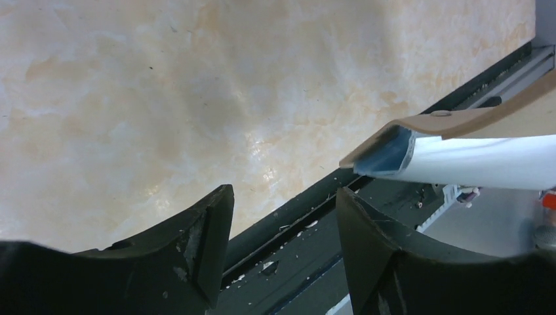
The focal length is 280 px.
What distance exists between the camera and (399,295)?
6.6cm

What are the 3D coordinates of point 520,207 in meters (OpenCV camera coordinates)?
(0.486, 0.103, 0.573)

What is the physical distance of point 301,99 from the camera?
27.3 centimetres

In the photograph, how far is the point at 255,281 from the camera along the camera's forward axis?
28.1 cm

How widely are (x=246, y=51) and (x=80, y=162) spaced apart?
149mm

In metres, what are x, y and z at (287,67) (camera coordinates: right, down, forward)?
(0.004, -0.083, 0.259)

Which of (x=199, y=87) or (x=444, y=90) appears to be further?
(x=444, y=90)

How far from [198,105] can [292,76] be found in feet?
0.301

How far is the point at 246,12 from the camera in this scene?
0.232m

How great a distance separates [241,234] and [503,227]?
556 millimetres

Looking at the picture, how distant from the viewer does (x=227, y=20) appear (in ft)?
0.740

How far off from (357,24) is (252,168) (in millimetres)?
184

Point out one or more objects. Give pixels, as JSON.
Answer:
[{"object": "card holder", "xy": [406, 141]}]

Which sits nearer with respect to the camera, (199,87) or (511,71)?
(199,87)

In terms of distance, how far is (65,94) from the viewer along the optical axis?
0.182 meters

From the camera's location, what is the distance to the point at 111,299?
2.03 inches

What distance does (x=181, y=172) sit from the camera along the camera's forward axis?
228mm

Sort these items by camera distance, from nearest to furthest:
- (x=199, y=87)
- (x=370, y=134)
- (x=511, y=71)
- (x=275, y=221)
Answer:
(x=199, y=87) < (x=275, y=221) < (x=370, y=134) < (x=511, y=71)
